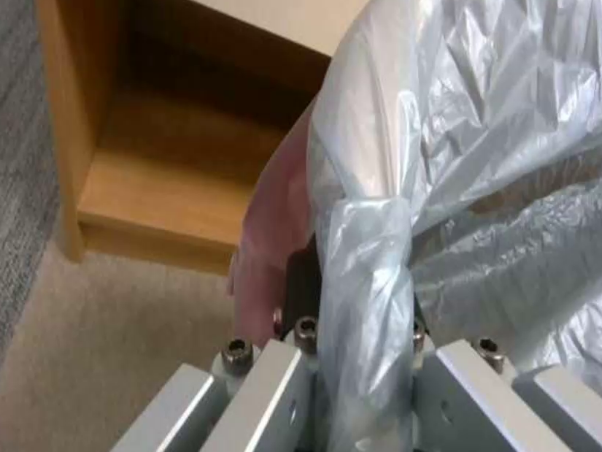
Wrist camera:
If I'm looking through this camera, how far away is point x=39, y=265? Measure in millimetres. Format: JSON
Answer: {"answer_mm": 394}
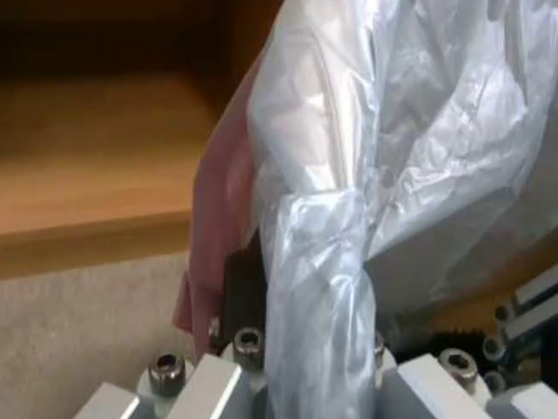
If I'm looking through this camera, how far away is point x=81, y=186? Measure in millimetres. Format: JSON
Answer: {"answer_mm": 413}
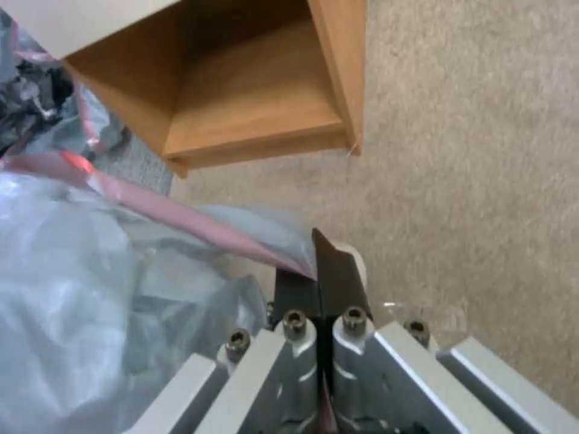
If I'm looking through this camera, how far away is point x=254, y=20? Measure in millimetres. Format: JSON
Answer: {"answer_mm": 606}
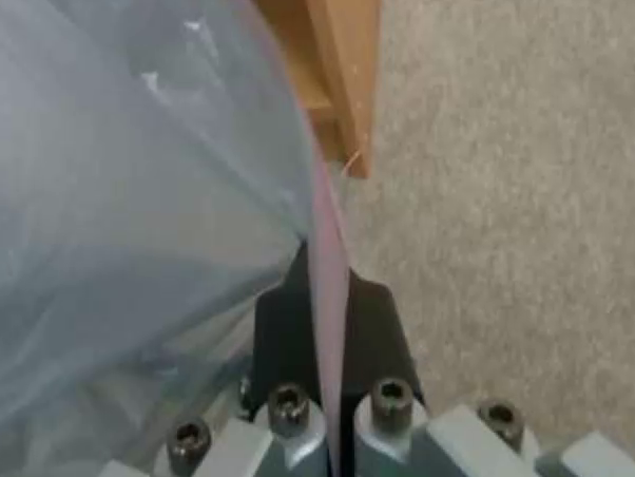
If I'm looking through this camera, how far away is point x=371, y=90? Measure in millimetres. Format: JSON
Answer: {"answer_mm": 466}
